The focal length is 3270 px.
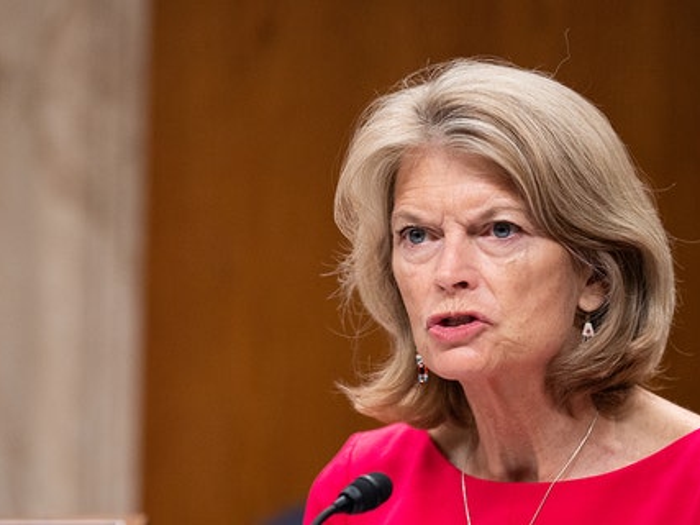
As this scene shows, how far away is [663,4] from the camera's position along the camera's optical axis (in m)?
8.16

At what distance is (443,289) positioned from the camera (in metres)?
4.63

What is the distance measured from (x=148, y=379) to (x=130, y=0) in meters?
1.01

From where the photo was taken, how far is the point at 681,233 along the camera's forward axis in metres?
8.09

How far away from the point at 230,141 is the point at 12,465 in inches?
42.1

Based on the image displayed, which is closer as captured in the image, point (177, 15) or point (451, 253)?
point (451, 253)

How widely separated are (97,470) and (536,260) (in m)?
4.30

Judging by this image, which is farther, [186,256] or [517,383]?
[186,256]

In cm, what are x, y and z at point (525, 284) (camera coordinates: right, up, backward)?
(25, -3, -460)

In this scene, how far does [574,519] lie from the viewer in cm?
471

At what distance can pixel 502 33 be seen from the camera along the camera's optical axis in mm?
8346

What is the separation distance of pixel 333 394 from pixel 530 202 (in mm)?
3986

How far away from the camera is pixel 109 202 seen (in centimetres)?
877

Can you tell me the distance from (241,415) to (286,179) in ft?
2.09

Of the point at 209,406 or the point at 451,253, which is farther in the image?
the point at 209,406

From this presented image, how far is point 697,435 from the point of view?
15.3 ft

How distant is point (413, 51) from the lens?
8.45 m

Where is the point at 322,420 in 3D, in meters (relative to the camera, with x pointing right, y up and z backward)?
(-0.07, -0.42, -8.61)

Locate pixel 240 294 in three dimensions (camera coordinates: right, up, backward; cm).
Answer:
(-29, -8, -868)

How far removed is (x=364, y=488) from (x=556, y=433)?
411 mm

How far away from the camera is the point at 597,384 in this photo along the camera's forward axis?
482 cm
